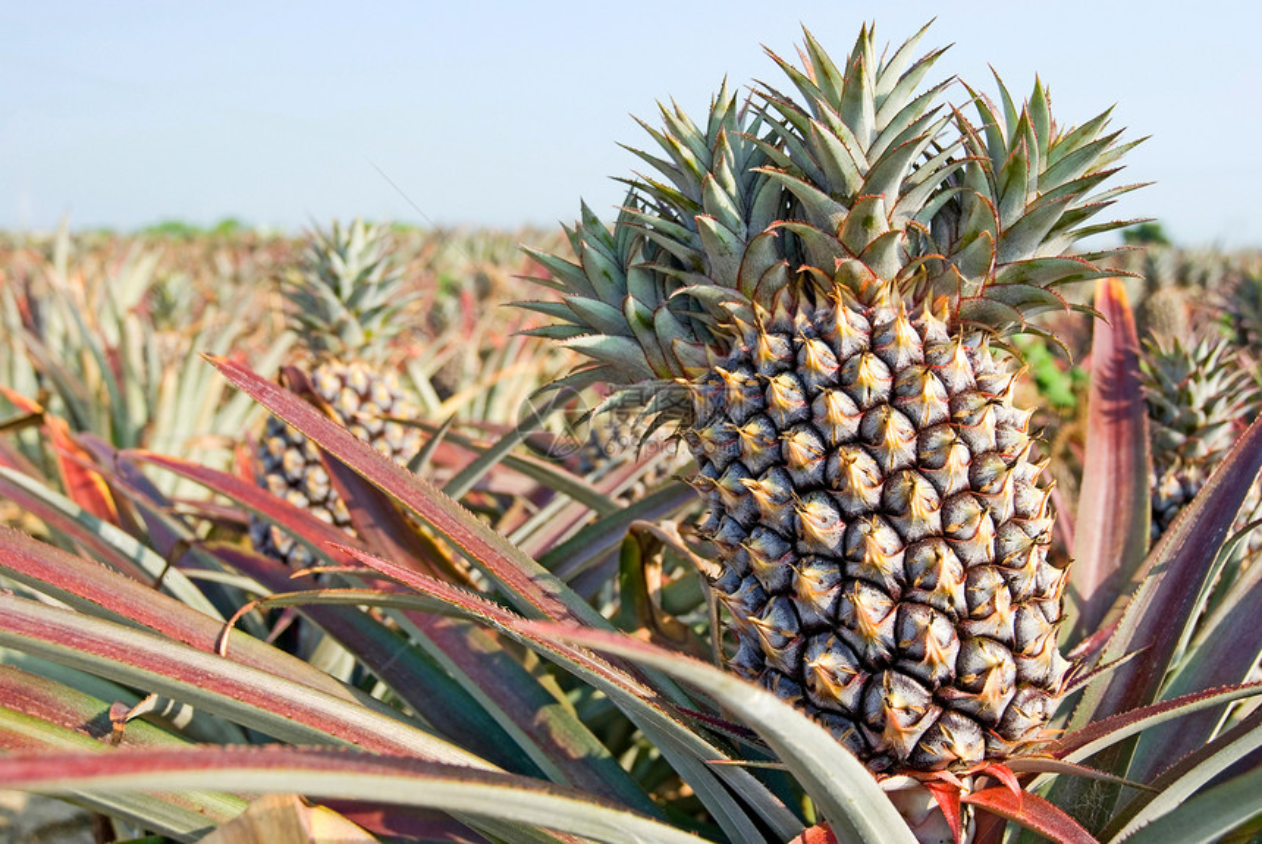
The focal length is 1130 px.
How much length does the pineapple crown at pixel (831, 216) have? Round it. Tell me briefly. The longest measurement of the pineapple crown at pixel (831, 216) is around 22 cm.
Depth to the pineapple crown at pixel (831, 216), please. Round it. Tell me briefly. Measured from the camera, the pineapple crown at pixel (831, 216) is 40 cm away.
